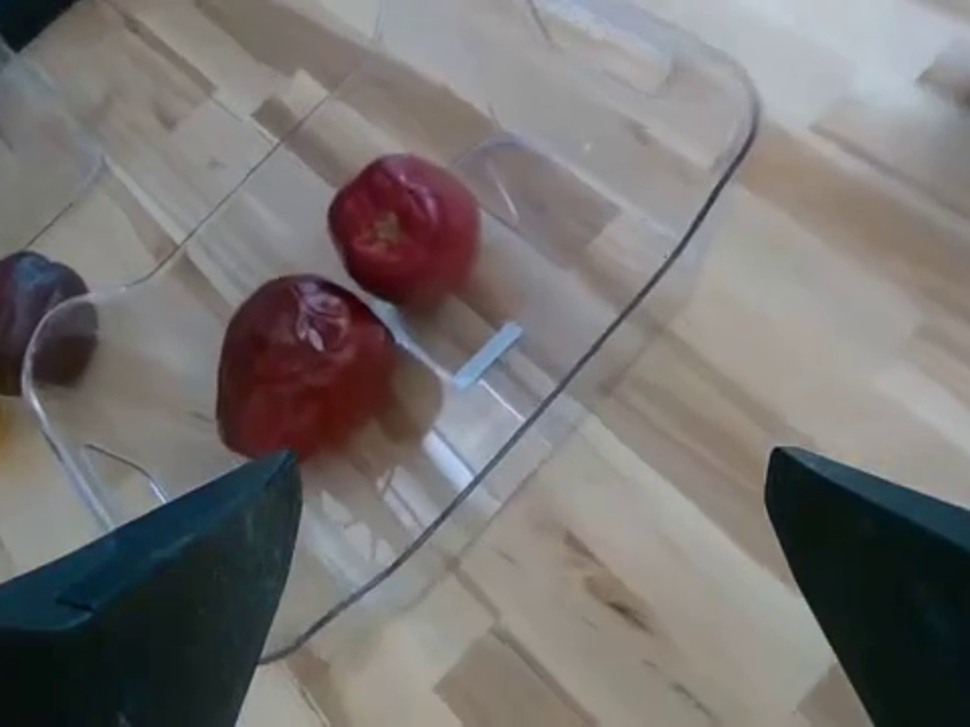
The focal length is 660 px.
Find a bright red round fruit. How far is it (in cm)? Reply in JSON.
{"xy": [403, 211], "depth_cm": 26.9}
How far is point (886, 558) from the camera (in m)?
0.080
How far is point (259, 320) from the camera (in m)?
0.269
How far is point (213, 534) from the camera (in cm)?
7.7
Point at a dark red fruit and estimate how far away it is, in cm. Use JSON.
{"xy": [31, 283], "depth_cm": 35.0}
